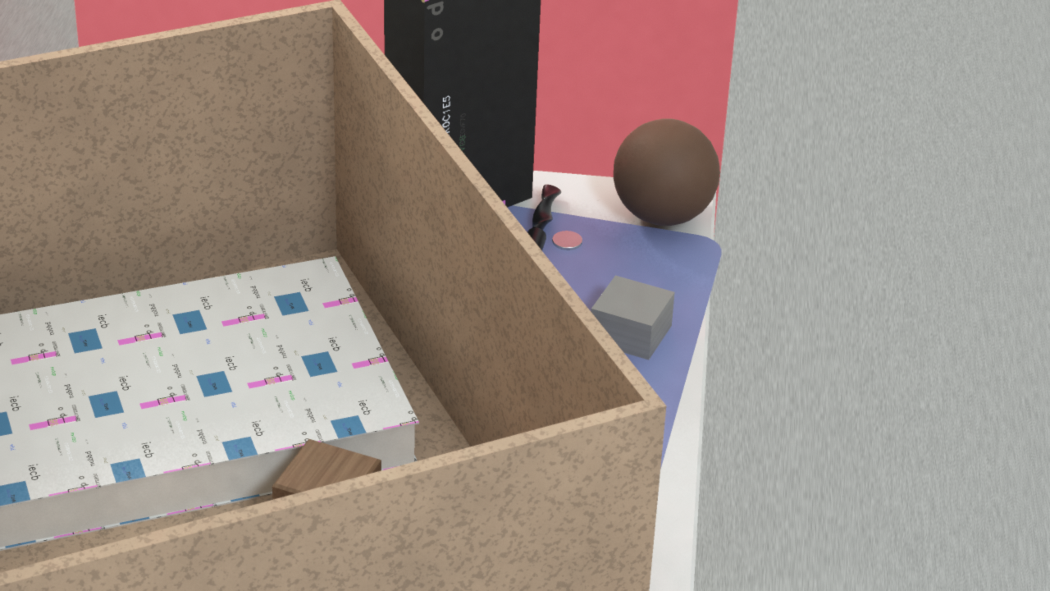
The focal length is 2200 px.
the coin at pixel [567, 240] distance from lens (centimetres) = 136
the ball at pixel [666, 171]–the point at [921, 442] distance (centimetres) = 102
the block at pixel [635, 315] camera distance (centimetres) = 126
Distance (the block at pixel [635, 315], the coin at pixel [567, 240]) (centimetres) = 12
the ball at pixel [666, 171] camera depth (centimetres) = 134
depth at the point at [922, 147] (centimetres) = 275
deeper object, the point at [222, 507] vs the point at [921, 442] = point at [921, 442]
